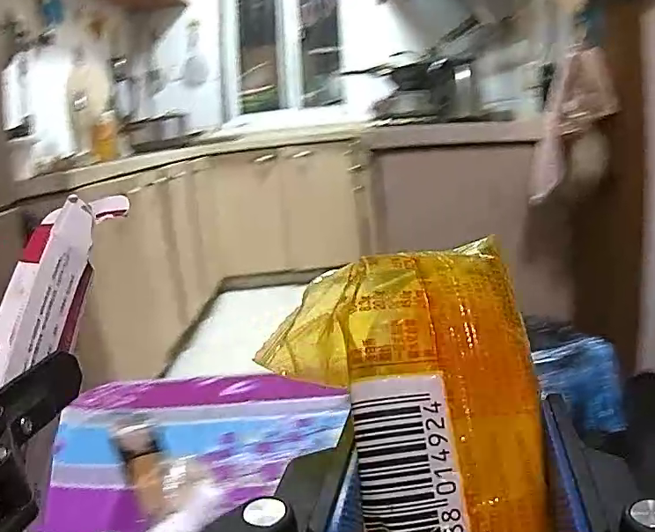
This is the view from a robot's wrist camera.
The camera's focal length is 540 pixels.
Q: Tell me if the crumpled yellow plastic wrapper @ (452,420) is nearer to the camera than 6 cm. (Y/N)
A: N
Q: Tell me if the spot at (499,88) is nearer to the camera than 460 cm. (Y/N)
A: Y
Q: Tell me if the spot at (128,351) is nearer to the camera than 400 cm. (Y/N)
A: Y
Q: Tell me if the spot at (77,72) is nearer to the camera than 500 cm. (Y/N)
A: Y
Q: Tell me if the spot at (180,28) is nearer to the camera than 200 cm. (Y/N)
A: N
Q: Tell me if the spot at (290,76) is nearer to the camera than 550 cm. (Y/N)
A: Y
